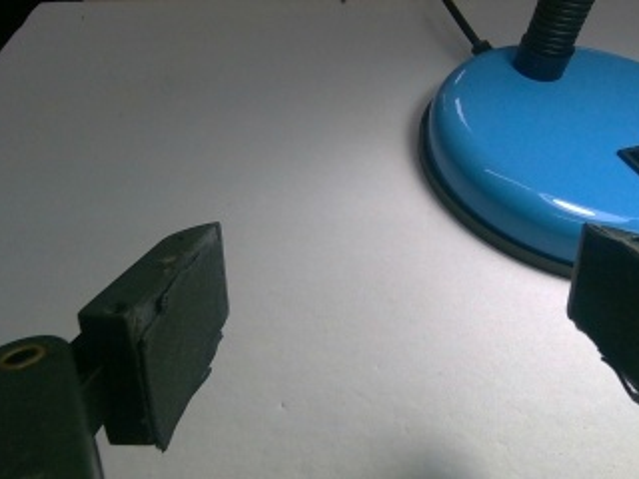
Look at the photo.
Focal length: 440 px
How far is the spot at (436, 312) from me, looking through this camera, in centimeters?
The camera is 14.7 cm from the spot at (436, 312).
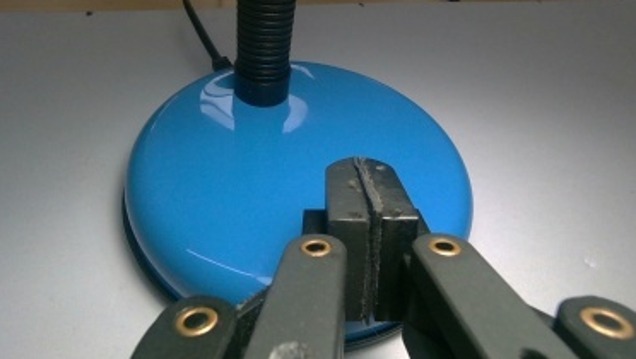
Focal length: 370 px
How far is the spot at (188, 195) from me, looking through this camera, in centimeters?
The camera is 12.6 cm from the spot at (188, 195).
